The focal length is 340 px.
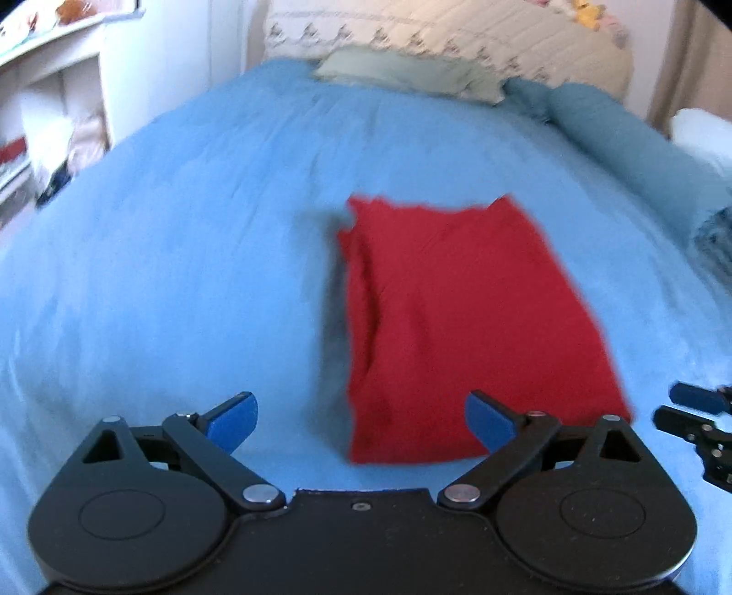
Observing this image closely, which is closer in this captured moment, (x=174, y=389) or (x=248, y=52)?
(x=174, y=389)

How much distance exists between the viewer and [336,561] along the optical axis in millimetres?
43

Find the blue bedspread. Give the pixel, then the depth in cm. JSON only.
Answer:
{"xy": [183, 256], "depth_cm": 28.1}

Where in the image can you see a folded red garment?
(462, 316)

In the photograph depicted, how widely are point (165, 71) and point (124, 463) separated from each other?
119.0 centimetres

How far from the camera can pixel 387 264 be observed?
0.911ft

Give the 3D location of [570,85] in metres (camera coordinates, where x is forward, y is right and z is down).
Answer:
(0.825, 0.749, -0.821)

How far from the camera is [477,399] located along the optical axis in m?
0.128

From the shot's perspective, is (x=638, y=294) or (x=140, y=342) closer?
(x=140, y=342)

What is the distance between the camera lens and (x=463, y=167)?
0.502 metres

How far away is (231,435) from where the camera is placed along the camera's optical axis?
11.4cm

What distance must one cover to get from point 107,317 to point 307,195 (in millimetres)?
254

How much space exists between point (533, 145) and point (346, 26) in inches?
42.67

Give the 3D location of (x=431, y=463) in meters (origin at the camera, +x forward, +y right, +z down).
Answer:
(0.185, 0.042, 0.087)

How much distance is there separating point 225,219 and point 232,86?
72.8cm

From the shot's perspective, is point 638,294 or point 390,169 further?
point 390,169

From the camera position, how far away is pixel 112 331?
8.51 inches

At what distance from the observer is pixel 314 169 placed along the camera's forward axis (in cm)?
42.5

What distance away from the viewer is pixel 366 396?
0.646ft
